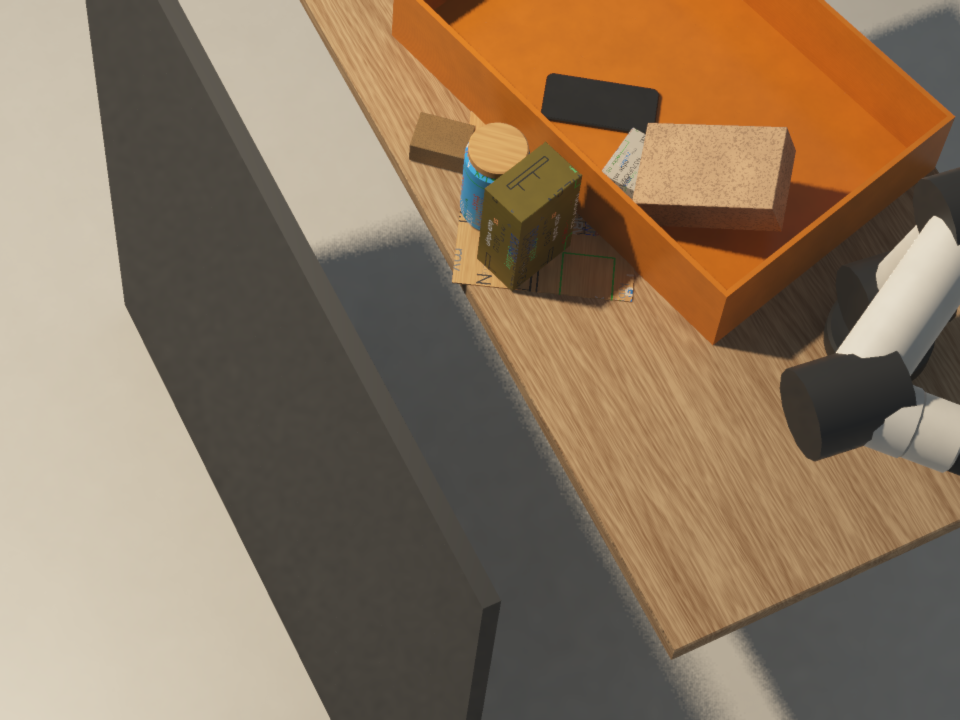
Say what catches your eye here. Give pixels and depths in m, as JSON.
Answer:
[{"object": "phone", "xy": [599, 103], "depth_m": 3.307}]

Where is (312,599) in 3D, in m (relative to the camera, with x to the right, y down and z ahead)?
(-0.220, 0.314, 3.383)

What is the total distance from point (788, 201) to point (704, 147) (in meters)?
0.166

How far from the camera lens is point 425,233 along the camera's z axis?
4011 mm

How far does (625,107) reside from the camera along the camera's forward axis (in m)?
3.307

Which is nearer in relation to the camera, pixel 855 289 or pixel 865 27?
pixel 855 289

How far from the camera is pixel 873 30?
4.244m

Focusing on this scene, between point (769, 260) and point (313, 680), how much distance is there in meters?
0.982

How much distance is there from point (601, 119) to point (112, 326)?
0.969 metres

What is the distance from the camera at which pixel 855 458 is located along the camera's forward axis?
310.0 cm

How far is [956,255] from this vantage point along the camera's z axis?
2.717 meters

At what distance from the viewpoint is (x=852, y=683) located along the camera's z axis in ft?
12.134

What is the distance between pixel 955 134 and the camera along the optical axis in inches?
163.62

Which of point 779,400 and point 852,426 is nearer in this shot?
point 852,426

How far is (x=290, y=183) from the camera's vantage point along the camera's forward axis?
403.9cm

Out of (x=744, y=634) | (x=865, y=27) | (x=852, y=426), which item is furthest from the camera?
(x=865, y=27)

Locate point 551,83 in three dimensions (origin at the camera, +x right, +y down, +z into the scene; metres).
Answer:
(0.092, -0.356, 3.317)

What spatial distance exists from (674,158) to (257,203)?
0.637 meters
